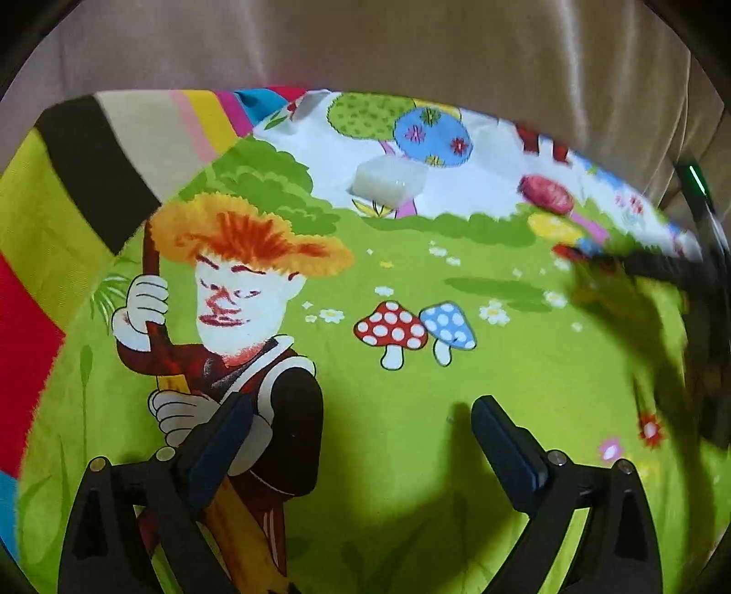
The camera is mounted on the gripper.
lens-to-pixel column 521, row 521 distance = 8.4 cm
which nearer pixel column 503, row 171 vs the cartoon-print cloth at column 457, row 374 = The cartoon-print cloth at column 457, row 374
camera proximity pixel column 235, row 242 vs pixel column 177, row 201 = Pixel column 177, row 201
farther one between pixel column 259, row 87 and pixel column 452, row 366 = Pixel column 259, row 87
